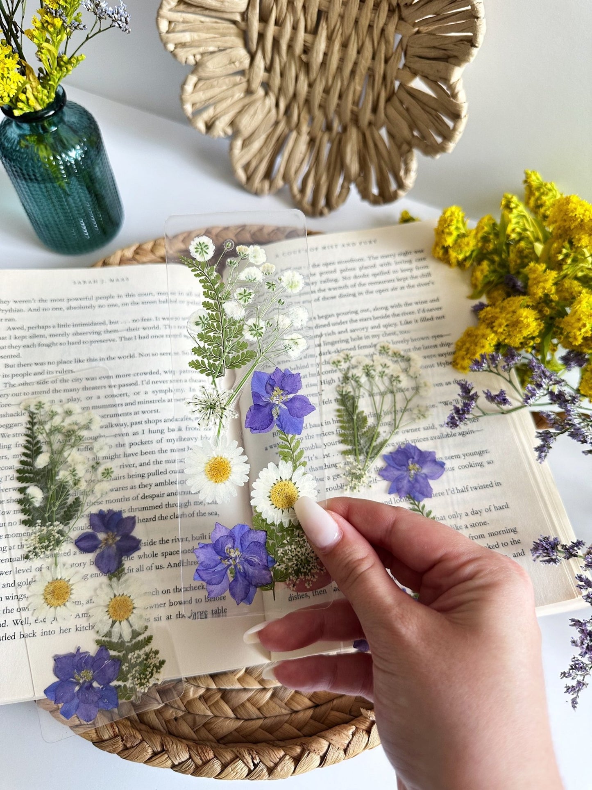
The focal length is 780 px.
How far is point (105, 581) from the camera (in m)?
0.276
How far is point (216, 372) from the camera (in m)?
0.284
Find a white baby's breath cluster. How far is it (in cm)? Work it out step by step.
Position in the image: (62, 472)
Edge pixels: (47, 555), (73, 404)
Apparent size = √((73 - 47)² + (555 - 404)²) = 153 px
Physical size ≈ 5.7 cm
Distance = focal length · physical size / apparent size = 780 · 5.7 / 153 = 29.1 cm
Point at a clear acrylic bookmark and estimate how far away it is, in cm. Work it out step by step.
Position in the image: (245, 413)
Edge pixels: (238, 214), (251, 612)
Apparent size = √((251 - 238)² + (612 - 214)²) = 398 px
Physical size ≈ 14.3 cm
Distance = focal length · physical size / apparent size = 780 · 14.3 / 398 = 28.0 cm
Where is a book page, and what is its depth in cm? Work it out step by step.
Position in the image: (429, 330)
Edge pixels: (340, 235), (555, 602)
Apparent size = √((555 - 340)² + (602 - 235)²) = 425 px
Physical size ≈ 17.1 cm
Distance = focal length · physical size / apparent size = 780 · 17.1 / 425 = 31.4 cm
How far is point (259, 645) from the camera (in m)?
0.269
